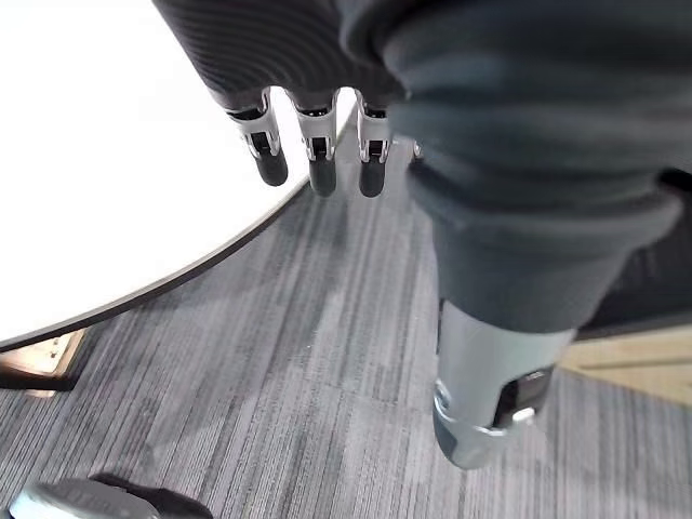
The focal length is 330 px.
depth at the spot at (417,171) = 65 millimeters
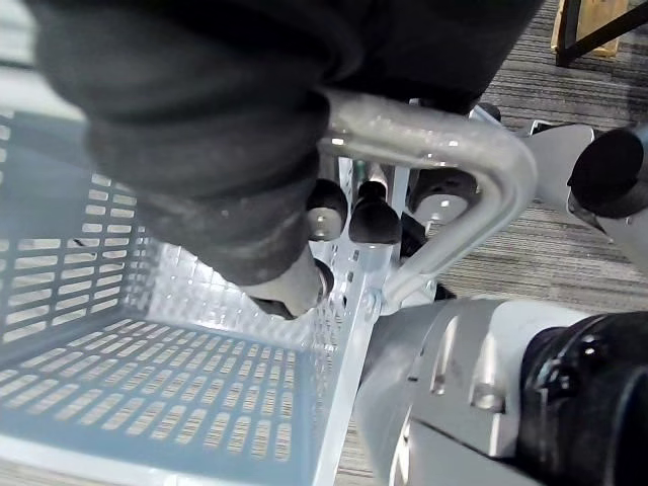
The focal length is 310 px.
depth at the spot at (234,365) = 305 millimeters
